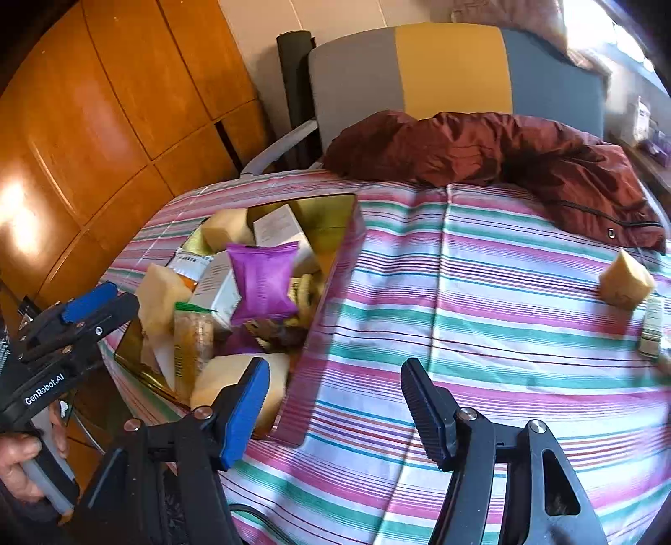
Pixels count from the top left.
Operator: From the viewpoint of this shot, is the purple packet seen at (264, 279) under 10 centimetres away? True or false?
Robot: false
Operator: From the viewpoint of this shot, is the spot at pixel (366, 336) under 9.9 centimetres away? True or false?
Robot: false
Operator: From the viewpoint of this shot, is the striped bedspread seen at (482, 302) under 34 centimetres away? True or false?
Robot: true
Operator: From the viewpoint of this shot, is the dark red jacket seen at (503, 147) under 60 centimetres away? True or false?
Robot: true
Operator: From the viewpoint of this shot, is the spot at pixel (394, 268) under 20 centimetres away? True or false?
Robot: false
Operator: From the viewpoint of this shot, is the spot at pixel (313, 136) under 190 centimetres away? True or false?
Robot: true
